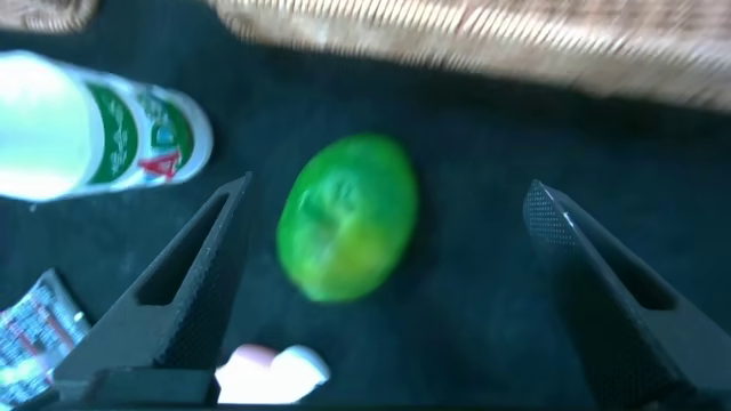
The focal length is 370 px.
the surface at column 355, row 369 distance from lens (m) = 0.230
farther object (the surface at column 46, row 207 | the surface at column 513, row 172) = surface at column 46, row 207
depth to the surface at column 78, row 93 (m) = 0.131
